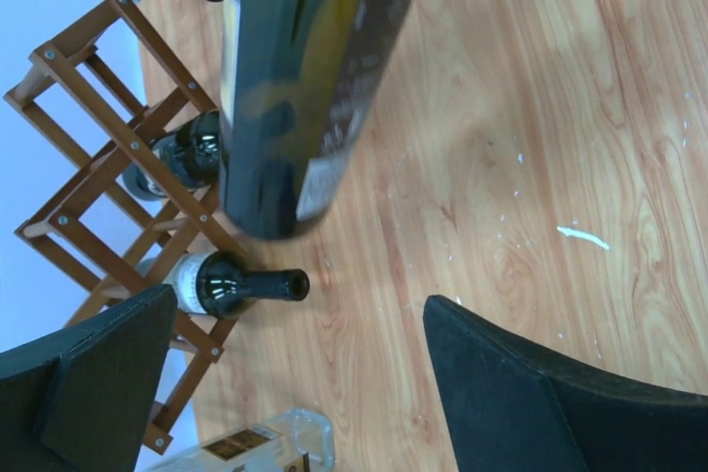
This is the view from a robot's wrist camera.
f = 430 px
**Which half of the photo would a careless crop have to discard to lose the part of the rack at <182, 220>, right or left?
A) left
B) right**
A) left

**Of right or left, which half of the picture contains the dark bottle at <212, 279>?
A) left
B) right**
A) left

